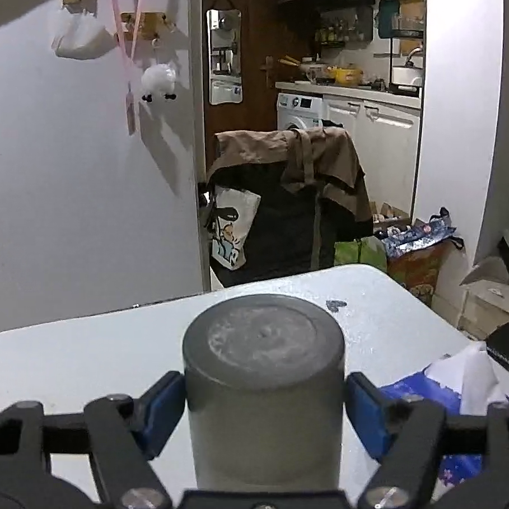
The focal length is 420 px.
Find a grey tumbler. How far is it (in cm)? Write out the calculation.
Pixel: (264, 358)
Opposite edges: (187, 393), (342, 393)
Size in pixels = 342 − 187 = 155 px
Physical size ≈ 4.5 cm
Distance from the camera = focal length × physical size / size in pixels = 420 × 4.5 / 155 = 12.2 cm
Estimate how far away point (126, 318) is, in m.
0.454
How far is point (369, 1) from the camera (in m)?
2.268
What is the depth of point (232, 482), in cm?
11.9
